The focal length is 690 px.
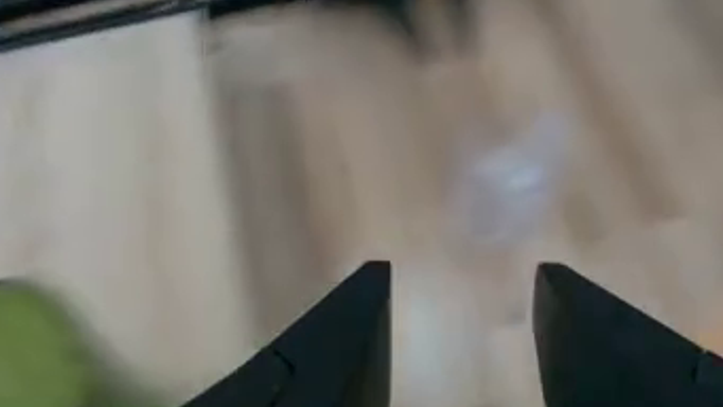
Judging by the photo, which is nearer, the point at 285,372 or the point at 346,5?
the point at 285,372

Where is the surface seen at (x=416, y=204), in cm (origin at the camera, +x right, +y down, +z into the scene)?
(4.5, 0.1, 54.2)

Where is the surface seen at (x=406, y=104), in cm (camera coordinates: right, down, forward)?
(3.9, -8.4, 58.5)

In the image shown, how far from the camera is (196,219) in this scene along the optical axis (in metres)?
0.499

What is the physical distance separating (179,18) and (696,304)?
1.548 feet

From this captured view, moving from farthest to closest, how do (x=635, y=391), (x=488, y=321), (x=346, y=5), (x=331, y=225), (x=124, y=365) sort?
1. (x=346, y=5)
2. (x=331, y=225)
3. (x=488, y=321)
4. (x=124, y=365)
5. (x=635, y=391)

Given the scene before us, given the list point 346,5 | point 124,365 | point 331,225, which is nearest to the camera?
point 124,365

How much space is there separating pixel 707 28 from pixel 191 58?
1.496ft

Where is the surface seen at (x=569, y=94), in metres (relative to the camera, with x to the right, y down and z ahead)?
(0.180, -0.094, 0.577)

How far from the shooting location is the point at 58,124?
542mm

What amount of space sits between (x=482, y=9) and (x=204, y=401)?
0.608 meters

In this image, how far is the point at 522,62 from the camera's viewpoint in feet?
1.956

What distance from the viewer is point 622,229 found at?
519 millimetres

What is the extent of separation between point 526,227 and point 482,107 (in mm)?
117

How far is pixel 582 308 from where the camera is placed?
85 millimetres

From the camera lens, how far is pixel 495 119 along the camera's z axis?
1.876 feet

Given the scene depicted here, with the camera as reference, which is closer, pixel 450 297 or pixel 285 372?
pixel 285 372

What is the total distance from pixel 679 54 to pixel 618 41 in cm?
5.5

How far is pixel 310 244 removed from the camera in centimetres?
53.3

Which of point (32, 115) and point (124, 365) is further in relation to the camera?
point (32, 115)

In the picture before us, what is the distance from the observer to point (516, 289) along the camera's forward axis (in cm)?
50.5

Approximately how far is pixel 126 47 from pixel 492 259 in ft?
1.127

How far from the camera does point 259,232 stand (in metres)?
0.542
